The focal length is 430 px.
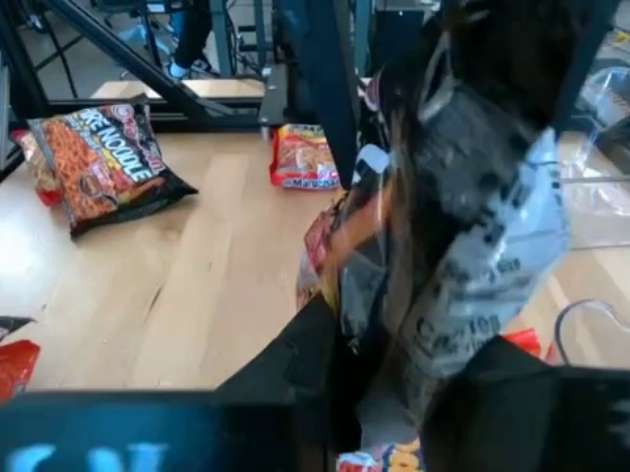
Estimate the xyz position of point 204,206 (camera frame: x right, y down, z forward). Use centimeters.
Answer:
(-11.5, -3.1, 44.0)

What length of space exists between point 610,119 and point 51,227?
642 millimetres

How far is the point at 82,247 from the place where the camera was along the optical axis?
0.394 metres

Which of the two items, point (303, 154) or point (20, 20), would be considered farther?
point (20, 20)

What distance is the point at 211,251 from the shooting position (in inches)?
15.29

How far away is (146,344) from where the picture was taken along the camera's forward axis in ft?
1.020

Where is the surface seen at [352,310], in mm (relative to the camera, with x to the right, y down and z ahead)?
(7, 14, 82)

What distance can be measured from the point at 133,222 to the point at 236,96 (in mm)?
275

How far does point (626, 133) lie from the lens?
48.9 centimetres

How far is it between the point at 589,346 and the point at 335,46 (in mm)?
304

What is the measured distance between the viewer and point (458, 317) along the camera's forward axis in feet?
0.212

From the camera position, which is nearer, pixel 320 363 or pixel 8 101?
pixel 320 363

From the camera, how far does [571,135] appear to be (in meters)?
0.548

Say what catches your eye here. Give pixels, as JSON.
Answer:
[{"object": "crumpled wrapper", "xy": [475, 224]}]

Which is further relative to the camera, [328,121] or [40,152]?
[40,152]

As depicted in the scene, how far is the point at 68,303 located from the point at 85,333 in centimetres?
4.1

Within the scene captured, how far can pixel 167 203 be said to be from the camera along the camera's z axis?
1.430 ft

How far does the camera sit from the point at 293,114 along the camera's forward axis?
1.780ft
